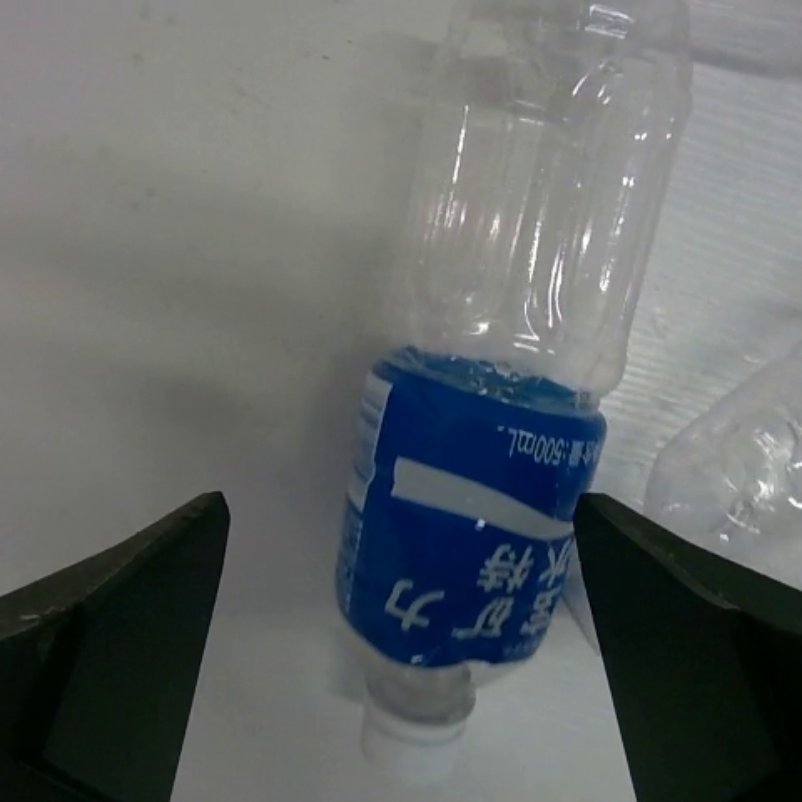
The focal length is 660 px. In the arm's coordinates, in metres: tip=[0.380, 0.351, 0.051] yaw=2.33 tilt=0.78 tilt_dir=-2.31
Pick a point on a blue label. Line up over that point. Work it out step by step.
Blue label: pixel (475, 463)
Spot straight below the gripper: (401, 500)
Gap right in the image ~ 0.017 m
Gap up in the image ~ 0.010 m
Image right, in the arm's axes = (cos(yaw), sin(yaw)) = (cos(2.33), sin(2.33)) = (-0.688, 0.725)
Image up, in the arm's axes = (-sin(yaw), cos(yaw)) = (-0.725, -0.688)
Move = gap right * image right + gap up * image up = 0.017 * (-0.688, 0.725) + 0.010 * (-0.725, -0.688) = (-0.019, 0.005) m
Goal = tip + move = (0.380, 0.351) + (-0.019, 0.005) = (0.361, 0.356) m
Length of the move = sqrt((-0.019)**2 + 0.005**2) = 0.01965 m
Lined up before the move (within 0.02 m)? 0.01965 < 0.02, so yes
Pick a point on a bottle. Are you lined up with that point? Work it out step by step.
Bottle: pixel (560, 101)
Spot straight below the gripper: (401, 500)
Gap right in the image ~ 0.047 m
Gap up in the image ~ 0.117 m
Image right, in the arm's axes = (cos(yaw), sin(yaw)) = (cos(2.33), sin(2.33)) = (-0.688, 0.725)
Image up, in the arm's axes = (-sin(yaw), cos(yaw)) = (-0.725, -0.688)
Move = gap right * image right + gap up * image up = 0.047 * (-0.688, 0.725) + 0.117 * (-0.725, -0.688) = (-0.117, -0.046) m
Goal = tip + move = (0.380, 0.351) + (-0.117, -0.046) = (0.263, 0.305) m
Length of the move = sqrt((-0.117)**2 + (-0.046)**2) = 0.126 m
Lined up (within 0.02 m)? 0.126 >= 0.02, so no
